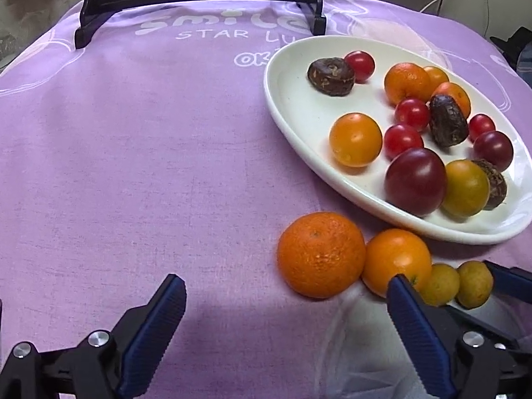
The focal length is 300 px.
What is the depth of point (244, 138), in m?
0.214
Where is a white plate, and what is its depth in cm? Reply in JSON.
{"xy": [304, 113], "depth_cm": 22.7}
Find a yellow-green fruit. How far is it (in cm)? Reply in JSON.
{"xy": [476, 285], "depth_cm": 14.1}
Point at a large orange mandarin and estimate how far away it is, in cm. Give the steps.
Pixel: (320, 250)
Edge pixels: (277, 255), (365, 255)
Size in the image = 365 − 277 = 88 px
Physical size ≈ 4.2 cm
Depth = focal length × physical size ÷ size in the image = 300 × 4.2 ÷ 88 = 14.3 cm
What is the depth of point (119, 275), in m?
0.141
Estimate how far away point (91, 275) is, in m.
0.137
